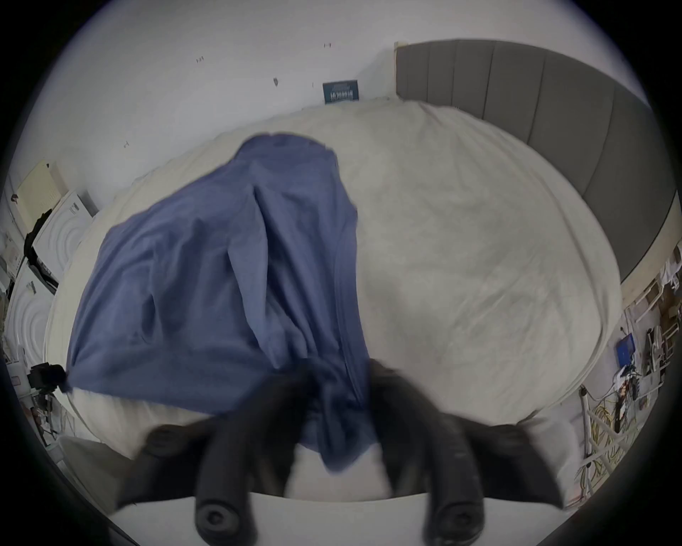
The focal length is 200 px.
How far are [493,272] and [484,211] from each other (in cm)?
9.1

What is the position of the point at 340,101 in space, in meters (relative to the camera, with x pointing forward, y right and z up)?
(0.783, -0.002, 0.876)

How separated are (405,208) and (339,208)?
0.076 meters

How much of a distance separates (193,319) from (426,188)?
11.98 inches

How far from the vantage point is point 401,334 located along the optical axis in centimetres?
14.3

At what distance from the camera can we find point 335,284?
157 mm

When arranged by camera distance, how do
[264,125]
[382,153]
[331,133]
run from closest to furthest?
[382,153] < [331,133] < [264,125]

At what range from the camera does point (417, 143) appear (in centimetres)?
29.8

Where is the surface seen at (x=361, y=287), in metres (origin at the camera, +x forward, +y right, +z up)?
(0.165, 0.016, -0.011)

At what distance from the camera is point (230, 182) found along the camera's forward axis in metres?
0.253

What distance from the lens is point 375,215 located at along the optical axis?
0.212 meters

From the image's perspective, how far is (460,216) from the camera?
20.0 cm

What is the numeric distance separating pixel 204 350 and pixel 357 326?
0.131 meters

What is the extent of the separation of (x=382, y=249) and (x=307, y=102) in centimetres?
103.2

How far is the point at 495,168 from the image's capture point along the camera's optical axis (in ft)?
0.801

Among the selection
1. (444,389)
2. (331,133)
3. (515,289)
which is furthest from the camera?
(331,133)

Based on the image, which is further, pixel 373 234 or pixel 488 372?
pixel 373 234

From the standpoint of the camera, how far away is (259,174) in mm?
242

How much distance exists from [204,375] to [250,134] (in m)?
0.682

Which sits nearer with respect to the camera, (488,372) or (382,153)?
(488,372)

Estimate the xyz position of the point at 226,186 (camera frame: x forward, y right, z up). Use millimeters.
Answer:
(249, -169, 128)

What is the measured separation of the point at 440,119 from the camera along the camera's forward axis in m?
0.367

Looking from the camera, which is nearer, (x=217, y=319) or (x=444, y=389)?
(x=444, y=389)
